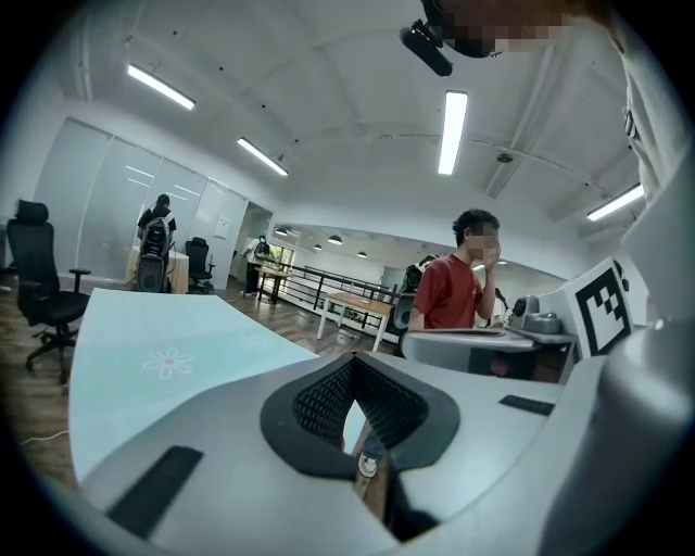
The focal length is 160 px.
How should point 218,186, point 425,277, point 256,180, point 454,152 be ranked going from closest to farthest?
point 425,277 < point 454,152 < point 218,186 < point 256,180

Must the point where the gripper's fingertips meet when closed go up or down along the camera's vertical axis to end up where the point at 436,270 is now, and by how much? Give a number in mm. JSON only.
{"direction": "up", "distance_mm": 75}

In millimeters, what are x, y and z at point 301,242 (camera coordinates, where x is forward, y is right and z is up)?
(5115, -1506, 1063)

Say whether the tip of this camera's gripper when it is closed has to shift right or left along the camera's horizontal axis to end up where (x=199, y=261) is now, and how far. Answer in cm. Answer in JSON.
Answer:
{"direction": "left", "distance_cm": 280.8}

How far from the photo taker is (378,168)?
3.127 m

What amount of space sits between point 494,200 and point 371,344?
353.1cm

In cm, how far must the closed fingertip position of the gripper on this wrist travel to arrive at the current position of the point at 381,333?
223.9

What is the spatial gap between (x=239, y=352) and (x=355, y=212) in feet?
10.951

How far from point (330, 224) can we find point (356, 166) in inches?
56.18

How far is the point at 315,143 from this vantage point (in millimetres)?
2683

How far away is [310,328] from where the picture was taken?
267.7cm

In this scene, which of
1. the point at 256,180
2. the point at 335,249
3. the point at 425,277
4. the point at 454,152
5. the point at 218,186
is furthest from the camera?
the point at 335,249

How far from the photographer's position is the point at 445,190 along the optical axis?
2.681 m

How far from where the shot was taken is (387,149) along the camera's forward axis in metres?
2.503

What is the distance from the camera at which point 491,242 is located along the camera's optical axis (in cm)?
63.0

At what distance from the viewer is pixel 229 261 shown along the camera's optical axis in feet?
10.622

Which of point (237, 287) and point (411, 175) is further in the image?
point (237, 287)

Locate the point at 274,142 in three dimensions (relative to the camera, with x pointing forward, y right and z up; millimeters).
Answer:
(2715, -1552, 2796)

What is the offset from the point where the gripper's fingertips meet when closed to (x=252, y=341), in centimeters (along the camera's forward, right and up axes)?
(50.3, -41.5, -22.8)

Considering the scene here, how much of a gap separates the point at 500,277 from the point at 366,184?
390.1 centimetres

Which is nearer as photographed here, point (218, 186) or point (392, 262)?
point (218, 186)

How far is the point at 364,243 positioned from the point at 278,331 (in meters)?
2.998

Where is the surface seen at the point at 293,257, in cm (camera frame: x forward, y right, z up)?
(519.4, -177.8, 58.1)

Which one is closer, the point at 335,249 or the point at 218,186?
the point at 218,186

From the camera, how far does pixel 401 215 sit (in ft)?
9.904

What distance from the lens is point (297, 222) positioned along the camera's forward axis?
12.842ft

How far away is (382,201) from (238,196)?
3.143m
